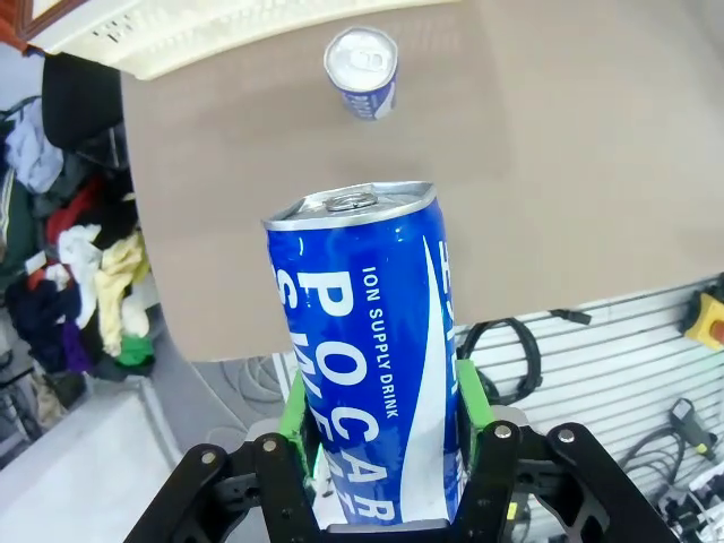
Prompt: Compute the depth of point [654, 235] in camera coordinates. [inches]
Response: around 15.7 inches

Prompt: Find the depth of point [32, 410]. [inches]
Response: around 65.6 inches

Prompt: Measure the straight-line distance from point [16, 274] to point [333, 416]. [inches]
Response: around 60.9 inches

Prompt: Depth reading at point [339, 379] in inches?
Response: around 4.3 inches

